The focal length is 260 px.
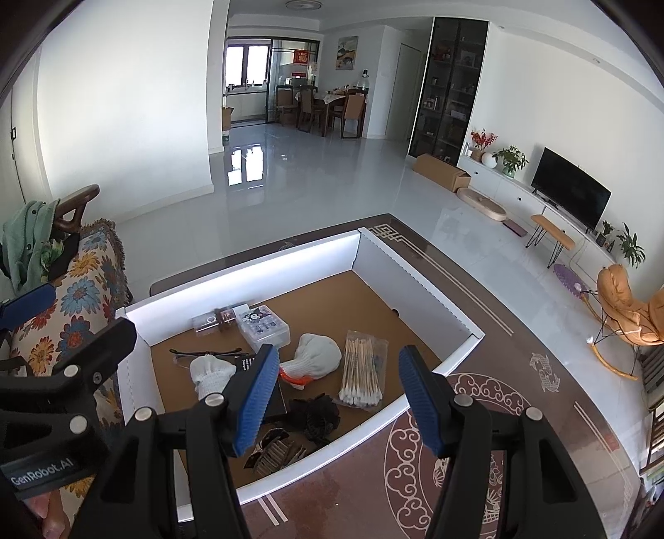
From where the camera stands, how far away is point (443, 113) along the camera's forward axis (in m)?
2.651

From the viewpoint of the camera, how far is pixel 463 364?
1.365 ft

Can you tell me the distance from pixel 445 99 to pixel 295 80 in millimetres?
3743

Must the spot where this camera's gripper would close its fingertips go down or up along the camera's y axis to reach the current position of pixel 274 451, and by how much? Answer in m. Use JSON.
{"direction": "down", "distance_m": 0.159}

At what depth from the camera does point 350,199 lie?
2101 mm

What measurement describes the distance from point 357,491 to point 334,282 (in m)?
0.401

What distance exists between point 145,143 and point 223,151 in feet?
6.032

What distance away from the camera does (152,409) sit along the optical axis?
6.3 centimetres

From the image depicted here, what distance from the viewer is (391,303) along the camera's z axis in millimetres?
494

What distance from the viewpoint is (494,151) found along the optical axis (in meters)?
2.363

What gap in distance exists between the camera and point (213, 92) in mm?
2289

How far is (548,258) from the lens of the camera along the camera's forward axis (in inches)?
75.84

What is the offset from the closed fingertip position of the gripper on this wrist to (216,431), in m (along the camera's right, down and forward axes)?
(-0.037, 0.008, -0.068)

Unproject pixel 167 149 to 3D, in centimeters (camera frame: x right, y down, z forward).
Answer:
(-130.9, -104.0, 144.4)

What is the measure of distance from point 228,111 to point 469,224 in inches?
144.86

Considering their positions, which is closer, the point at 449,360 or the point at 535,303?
the point at 449,360

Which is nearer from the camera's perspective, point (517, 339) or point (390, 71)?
point (517, 339)

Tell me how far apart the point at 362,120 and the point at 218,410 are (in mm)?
4891

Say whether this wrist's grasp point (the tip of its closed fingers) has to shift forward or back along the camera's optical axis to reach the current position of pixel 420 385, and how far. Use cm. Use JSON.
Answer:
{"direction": "back", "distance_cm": 4.2}

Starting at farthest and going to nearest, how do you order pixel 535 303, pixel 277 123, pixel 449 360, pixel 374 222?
pixel 277 123 > pixel 535 303 > pixel 374 222 > pixel 449 360

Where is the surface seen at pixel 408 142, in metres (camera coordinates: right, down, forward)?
(1.405, -2.762, 4.307)

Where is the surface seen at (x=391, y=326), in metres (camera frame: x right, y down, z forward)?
(0.105, 0.080, 0.472)

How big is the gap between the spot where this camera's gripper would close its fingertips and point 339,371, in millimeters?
278

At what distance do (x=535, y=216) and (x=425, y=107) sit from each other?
223.6cm

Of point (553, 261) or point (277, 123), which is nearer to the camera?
point (553, 261)

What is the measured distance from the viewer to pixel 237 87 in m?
3.851

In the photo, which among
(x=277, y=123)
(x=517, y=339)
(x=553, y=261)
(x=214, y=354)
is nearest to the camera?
(x=214, y=354)
